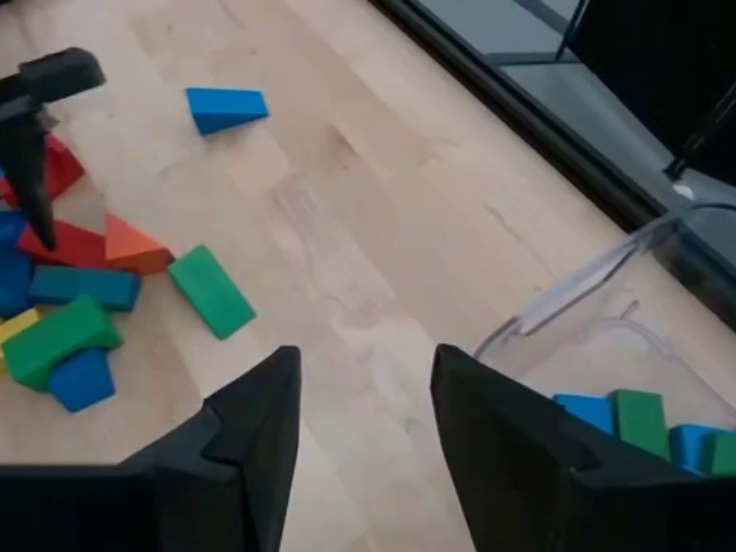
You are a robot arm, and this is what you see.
I want the one farther from the camera, the spot at pixel (488, 416) or the single blue block at (227, 108).
Answer:
single blue block at (227, 108)
Determine whether the spot at pixel (335, 154) is located at a distance greater than 200 millimeters from the camera.
Answer:
Yes.
Estimate how far from the lens the spot at pixel (36, 278) is. (in millimeters)
Answer:
322
